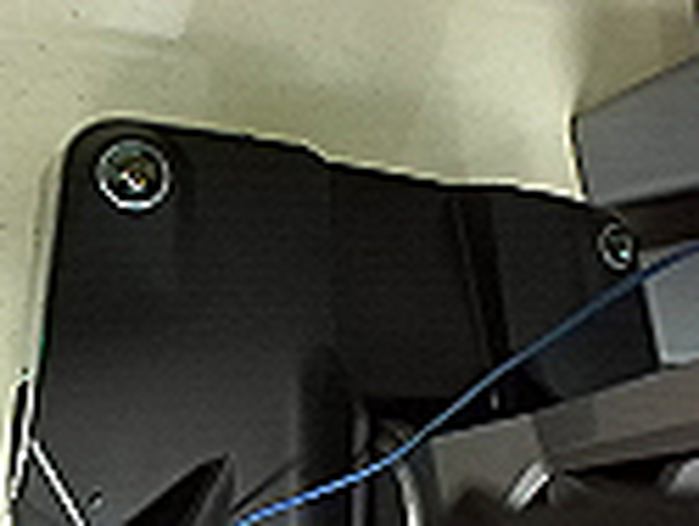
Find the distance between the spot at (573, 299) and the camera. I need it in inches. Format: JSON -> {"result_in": 22.9}
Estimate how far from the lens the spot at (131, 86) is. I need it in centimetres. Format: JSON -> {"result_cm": 68.7}
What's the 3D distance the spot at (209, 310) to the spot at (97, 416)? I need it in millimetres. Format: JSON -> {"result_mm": 112}
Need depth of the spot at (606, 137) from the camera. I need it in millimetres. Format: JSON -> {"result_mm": 1034}
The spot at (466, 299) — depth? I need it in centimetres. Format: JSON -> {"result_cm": 55.6}
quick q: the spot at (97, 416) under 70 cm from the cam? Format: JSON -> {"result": true}
